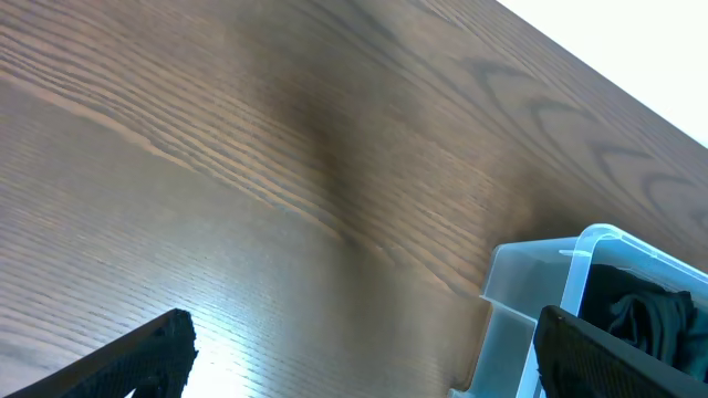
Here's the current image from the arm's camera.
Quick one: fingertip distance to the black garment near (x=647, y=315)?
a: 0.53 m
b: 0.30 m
b
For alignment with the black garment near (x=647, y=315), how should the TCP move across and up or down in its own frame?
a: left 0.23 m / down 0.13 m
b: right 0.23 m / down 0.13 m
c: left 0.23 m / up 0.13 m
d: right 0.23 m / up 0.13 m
b
